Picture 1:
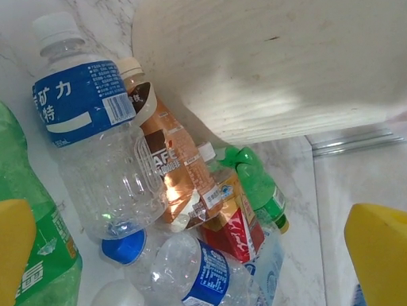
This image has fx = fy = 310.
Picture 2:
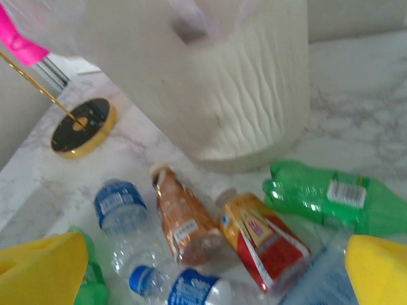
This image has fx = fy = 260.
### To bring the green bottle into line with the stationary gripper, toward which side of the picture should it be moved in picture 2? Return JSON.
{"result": "left"}

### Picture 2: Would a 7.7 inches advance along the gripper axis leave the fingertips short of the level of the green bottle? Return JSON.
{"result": false}

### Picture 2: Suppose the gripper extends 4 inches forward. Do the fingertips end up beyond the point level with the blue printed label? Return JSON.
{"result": false}

